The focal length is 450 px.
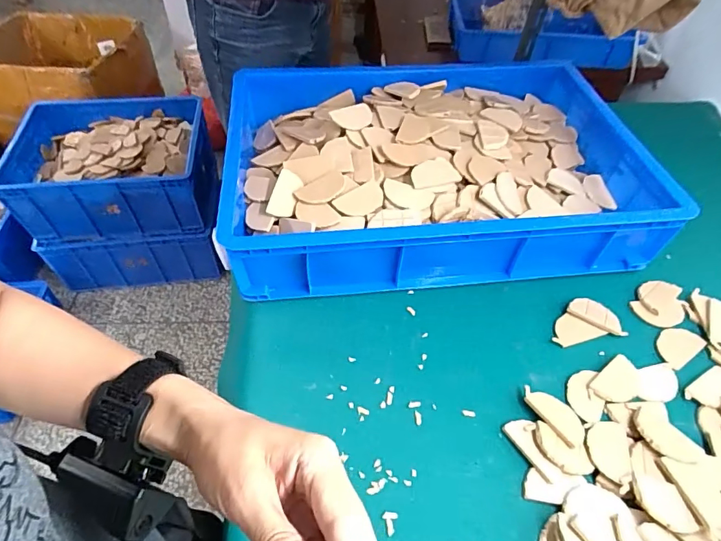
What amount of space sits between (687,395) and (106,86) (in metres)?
1.870

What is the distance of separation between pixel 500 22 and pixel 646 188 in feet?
2.548

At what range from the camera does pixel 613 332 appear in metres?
0.586

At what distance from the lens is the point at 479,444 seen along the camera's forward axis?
495 mm

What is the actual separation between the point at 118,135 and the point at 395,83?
102.8 centimetres

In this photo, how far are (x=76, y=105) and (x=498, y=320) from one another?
60.85 inches

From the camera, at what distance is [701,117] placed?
3.010 ft

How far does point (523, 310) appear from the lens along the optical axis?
600mm

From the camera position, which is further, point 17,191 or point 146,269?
point 146,269

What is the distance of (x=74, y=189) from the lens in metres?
1.233

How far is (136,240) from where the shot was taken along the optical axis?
1389mm

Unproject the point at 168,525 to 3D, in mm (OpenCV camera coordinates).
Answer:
(-165, 219, 383)

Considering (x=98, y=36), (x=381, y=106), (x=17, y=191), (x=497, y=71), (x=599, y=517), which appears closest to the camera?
(x=599, y=517)

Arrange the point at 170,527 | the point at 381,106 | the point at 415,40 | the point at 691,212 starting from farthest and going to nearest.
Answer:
the point at 415,40 → the point at 381,106 → the point at 691,212 → the point at 170,527

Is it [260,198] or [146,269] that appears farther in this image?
[146,269]

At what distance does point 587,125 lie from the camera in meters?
0.765

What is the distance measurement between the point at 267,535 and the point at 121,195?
4.243 ft

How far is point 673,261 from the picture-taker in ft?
2.277

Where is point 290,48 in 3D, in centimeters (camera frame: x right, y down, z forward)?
(-15.0, -47.8, 96.2)

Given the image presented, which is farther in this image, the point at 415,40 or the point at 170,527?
the point at 415,40

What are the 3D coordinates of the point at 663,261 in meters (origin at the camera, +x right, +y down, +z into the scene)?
(0.460, -0.013, 0.679)

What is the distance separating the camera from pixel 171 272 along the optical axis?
1.497 metres

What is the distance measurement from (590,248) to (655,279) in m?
0.118
